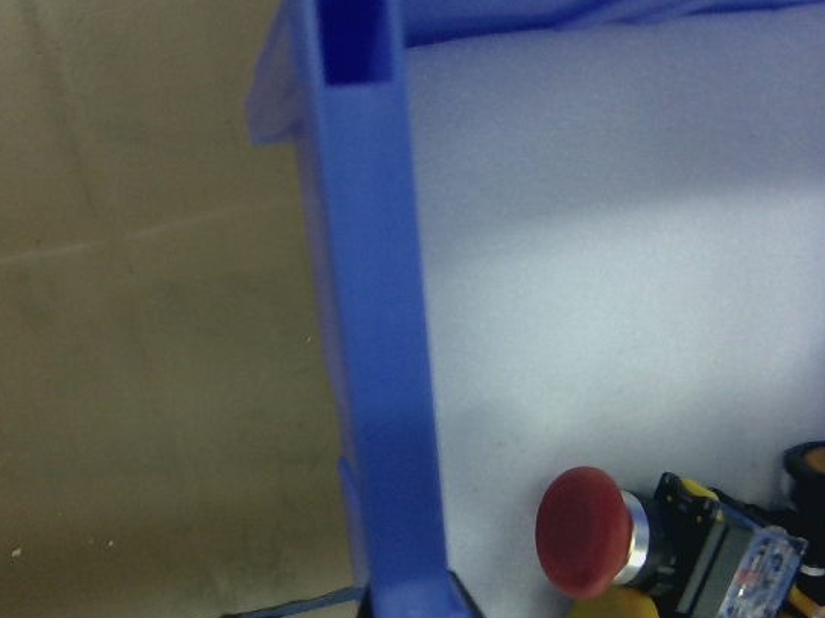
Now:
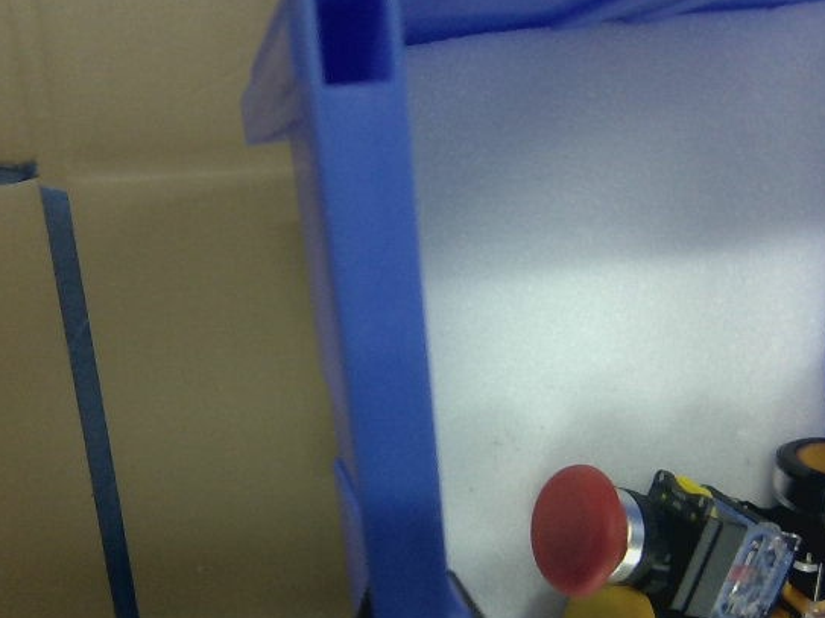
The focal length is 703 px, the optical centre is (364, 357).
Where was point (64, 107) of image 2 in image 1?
out of view
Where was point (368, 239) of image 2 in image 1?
moved
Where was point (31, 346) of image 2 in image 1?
out of view
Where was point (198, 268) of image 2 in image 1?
out of view
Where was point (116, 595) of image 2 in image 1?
out of view
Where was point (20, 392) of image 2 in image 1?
out of view
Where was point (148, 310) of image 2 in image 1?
out of view
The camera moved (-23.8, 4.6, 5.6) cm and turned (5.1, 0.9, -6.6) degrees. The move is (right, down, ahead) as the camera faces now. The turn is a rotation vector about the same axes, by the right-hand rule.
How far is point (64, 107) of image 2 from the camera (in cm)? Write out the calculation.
Match in image 1: out of view, so can't triangulate
Estimated depth: about 26.3 cm
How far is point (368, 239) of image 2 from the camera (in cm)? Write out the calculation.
Match in image 1: it moved, so can't triangulate
Estimated depth: about 9.8 cm
